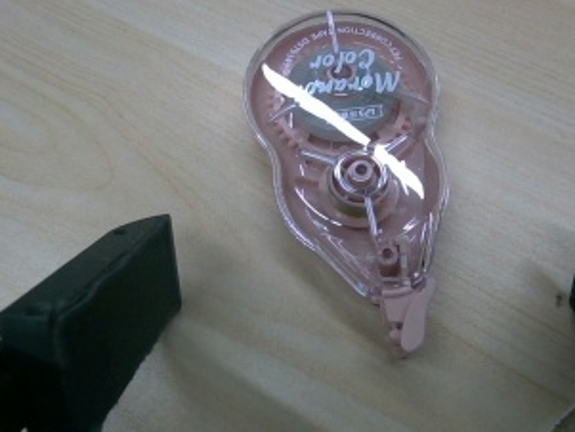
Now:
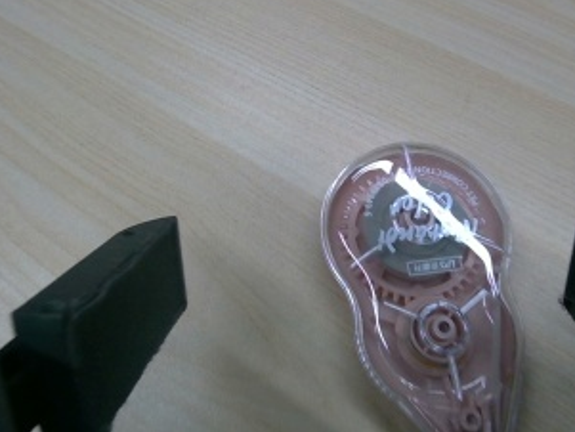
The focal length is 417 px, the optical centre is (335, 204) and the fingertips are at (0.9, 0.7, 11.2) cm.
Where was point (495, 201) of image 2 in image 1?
[421, 57]
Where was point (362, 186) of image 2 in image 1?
[286, 54]
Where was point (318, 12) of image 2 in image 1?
out of view
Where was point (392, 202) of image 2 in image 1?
[313, 60]
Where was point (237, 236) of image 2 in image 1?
[165, 116]
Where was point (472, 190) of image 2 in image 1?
[396, 46]
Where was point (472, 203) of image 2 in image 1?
[395, 58]
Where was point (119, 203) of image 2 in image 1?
[43, 92]
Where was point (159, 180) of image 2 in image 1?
[86, 70]
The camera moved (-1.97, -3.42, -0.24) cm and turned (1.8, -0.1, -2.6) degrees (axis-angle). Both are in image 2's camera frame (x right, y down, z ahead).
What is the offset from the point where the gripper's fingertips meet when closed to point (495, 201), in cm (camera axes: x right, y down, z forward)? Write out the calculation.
Match in image 1: (421, 57)
Lens distortion: small
Without the rotation = (421, 57) rotated by (-1.8, 0.1, 2.6) degrees = (427, 76)
Parallax in y = 76 − 201 = -125 px
Pixels from centre = 76 − 204 = -128 px
Depth = (focal length × move down − pixels from centre × move ahead) / parallax = (417 × (-3.42) − (-128) × (-0.24)) / (-125) = (-1426.14 − 30.72) / (-125) = -1456.86 / (-125) = 11.7 cm
Right of the camera = (x − centre x) × depth / focal length = (495 − 335) × 11.7 / 417 = 4.5 cm
Down from the camera = (y − centre y) × depth / focal length = (201 − 204) × 11.7 / 417 = -0.1 cm
Offset = (right, down, depth) − fingertips = (4.5, -0.1, 11.7) − (0.9, 0.7, 11.2) = (3.6, -0.8, 0.5) cm
Between the fingers? maybe
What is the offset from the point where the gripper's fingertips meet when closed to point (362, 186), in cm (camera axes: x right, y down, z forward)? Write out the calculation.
Match in image 1: (286, 54)
Lens distortion: small
Without the rotation = (286, 54) rotated by (-1.8, 0.1, 2.6) degrees = (294, 67)
Parallax in y = 67 − 186 = -119 px
Pixels from centre = 67 − 204 = -137 px
Depth = (focal length × move down − pixels from centre × move ahead) / parallax = (417 × (-3.42) − (-137) × (-0.24)) / (-119) = (-1426.14 − 32.88) / (-119) = -1459.02 / (-119) = 12.3 cm
Right of the camera = (x − centre x) × depth / focal length = (362 − 335) × 12.3 / 417 = 0.8 cm
Down from the camera = (y − centre y) × depth / focal length = (186 − 204) × 12.3 / 417 = -0.5 cm
Offset = (right, down, depth) − fingertips = (0.8, -0.5, 12.3) − (0.9, 0.7, 11.2) = (-0.1, -1.2, 1.1) cm
Between the fingers? maybe
